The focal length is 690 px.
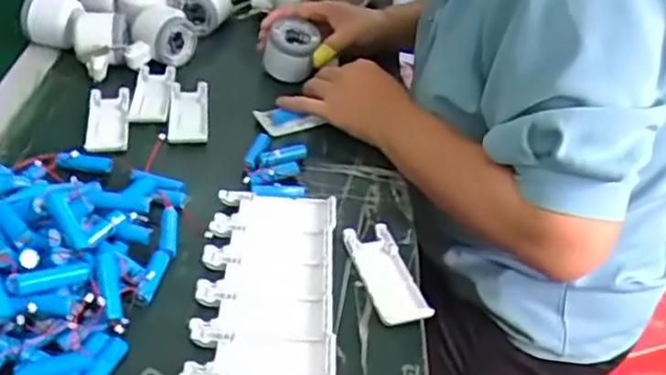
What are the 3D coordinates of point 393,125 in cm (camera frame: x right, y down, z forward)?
(5.9, -6.0, 66.8)

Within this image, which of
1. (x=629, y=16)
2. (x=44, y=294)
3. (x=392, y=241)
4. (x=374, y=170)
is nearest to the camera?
(x=44, y=294)

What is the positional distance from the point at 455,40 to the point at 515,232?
261mm

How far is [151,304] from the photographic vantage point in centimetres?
53.6

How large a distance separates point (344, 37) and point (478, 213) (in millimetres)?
325

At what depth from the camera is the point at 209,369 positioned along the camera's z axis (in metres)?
0.483

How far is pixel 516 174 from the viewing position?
56.3cm

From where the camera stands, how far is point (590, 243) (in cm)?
55.3

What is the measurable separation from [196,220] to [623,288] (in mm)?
434

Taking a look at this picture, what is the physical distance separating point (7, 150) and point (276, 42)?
303 millimetres

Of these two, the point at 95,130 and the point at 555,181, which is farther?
the point at 95,130

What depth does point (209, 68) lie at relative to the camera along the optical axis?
810mm

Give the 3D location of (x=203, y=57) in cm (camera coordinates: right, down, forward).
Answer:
(-15.8, -15.9, 83.7)

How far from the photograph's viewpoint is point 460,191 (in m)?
0.594

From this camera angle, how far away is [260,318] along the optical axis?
1.735 ft

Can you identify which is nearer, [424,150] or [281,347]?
[281,347]

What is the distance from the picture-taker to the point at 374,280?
0.560 meters

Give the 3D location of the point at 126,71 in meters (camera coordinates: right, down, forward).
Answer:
(-0.240, -0.135, 0.801)

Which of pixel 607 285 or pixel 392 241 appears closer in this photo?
pixel 392 241

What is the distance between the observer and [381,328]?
527 mm

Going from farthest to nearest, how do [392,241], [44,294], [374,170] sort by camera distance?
[374,170] > [392,241] > [44,294]

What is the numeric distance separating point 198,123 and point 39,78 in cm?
20.9

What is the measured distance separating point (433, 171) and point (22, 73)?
494 millimetres
